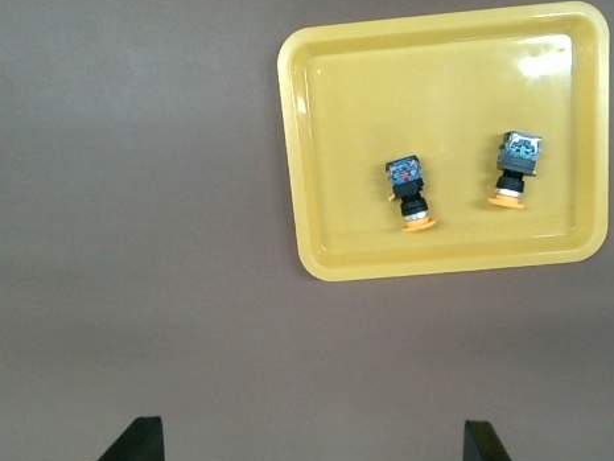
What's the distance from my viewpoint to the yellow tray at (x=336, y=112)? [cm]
55.7
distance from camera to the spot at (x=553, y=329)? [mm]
564
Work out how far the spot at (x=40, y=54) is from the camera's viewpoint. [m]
0.584
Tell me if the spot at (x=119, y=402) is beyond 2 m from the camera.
No
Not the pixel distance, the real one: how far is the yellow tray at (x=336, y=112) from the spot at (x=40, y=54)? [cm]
32.8
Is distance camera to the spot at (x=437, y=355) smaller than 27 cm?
No
